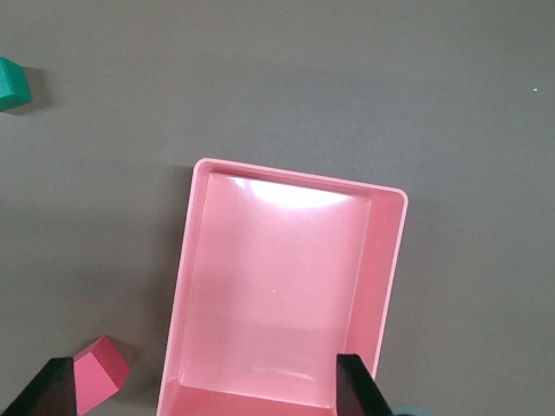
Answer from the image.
- How far does the pink plastic rectangular bin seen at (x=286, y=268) sit from the gripper fingertips?
[1] 17.1 in [2] 29.6 in
- [1] 17.1 in
